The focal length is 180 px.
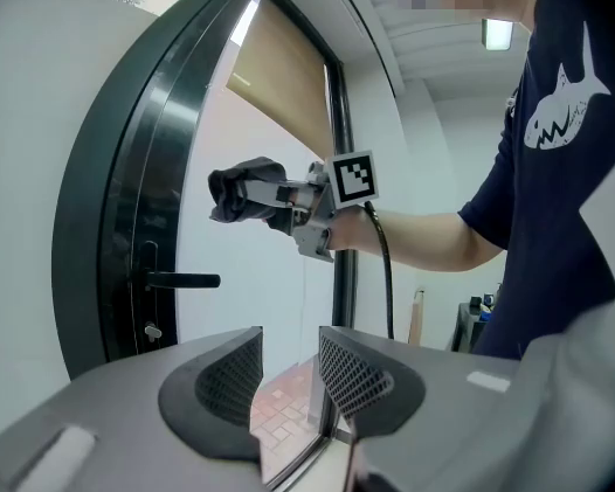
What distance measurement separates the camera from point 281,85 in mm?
490

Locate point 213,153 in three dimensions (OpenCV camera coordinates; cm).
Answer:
(-20.4, -20.7, 33.1)

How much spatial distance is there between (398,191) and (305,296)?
0.693 meters

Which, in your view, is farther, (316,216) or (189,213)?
(189,213)

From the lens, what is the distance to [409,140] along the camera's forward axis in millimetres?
1279

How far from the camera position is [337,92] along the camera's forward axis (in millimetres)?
928

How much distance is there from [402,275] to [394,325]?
25.3 centimetres

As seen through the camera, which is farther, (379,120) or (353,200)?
(379,120)

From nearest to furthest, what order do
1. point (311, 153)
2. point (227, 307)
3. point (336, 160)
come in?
point (336, 160)
point (227, 307)
point (311, 153)

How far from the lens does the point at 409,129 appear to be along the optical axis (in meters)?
1.275

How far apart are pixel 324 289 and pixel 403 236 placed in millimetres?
525

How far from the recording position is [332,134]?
85.3 cm

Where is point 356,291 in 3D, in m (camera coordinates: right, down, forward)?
(0.259, 0.240, 0.912)

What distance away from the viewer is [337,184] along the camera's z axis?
0.687ft

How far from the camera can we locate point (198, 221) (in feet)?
1.022

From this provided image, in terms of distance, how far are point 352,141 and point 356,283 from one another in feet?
2.639

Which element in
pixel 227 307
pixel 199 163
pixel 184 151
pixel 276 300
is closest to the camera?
pixel 184 151

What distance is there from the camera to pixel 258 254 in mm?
449

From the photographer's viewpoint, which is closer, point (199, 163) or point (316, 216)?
point (316, 216)

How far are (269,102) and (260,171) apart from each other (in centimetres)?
44.6

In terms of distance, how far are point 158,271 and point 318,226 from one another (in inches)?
10.66

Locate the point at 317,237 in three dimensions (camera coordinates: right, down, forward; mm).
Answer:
(14, -12, 253)

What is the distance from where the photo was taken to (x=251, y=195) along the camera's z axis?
0.209m
